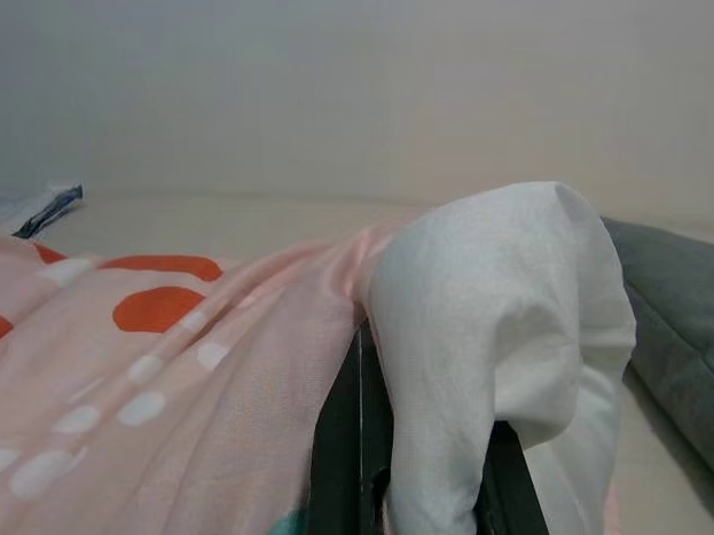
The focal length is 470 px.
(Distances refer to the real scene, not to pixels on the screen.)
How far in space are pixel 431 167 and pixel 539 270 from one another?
849 millimetres

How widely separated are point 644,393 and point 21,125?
43.65 inches

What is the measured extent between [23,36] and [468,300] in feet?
3.520

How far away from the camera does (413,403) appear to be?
66 millimetres

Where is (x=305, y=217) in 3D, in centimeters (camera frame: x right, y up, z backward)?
(-9.5, 9.3, -85.8)

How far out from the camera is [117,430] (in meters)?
0.114

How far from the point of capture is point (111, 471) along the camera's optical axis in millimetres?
102

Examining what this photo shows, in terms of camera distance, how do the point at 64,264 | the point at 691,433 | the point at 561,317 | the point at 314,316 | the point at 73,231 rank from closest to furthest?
the point at 561,317, the point at 314,316, the point at 64,264, the point at 691,433, the point at 73,231

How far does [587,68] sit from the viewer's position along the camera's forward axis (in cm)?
82.2

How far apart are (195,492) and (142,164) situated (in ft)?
3.183

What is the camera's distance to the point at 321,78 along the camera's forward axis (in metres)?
0.838

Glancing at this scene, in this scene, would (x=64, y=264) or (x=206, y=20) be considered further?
(x=206, y=20)

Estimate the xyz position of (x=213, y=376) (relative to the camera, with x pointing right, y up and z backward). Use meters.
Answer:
(-0.036, -0.028, -0.119)

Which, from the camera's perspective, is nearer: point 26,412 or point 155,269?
point 26,412

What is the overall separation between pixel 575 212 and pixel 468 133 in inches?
32.45

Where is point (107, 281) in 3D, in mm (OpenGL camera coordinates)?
(-86, -5, -160)

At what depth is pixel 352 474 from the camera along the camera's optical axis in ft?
0.214

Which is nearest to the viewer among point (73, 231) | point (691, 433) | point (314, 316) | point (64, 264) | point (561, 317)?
point (561, 317)

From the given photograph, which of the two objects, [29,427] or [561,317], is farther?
[29,427]

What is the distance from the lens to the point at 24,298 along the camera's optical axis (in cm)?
15.2

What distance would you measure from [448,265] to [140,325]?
0.113 meters

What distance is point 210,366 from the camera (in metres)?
0.127

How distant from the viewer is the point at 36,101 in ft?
2.894
